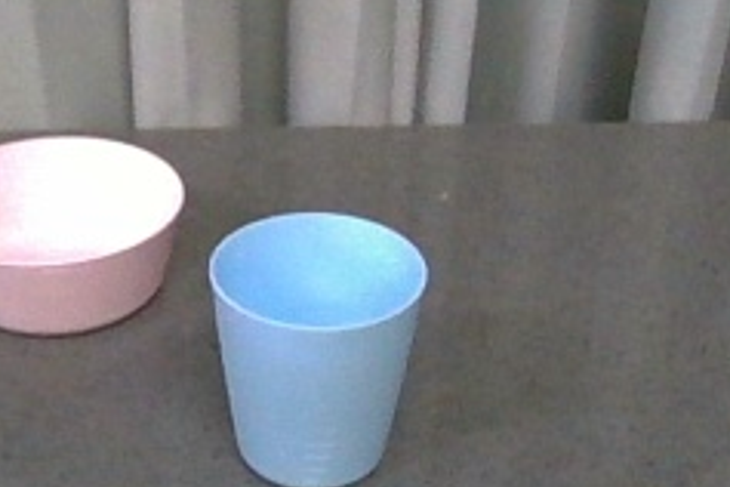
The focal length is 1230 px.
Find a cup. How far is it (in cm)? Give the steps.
Pixel: (321, 291)
Opposite edges: (223, 351), (408, 351)
Apparent size = 408 - 223 = 185 px
True size ≈ 6.4 cm
Distance = focal length · true size / apparent size = 1230 · 6.4 / 185 = 42.6 cm
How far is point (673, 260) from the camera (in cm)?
59.9
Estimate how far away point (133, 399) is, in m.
0.51
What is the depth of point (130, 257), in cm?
52.9
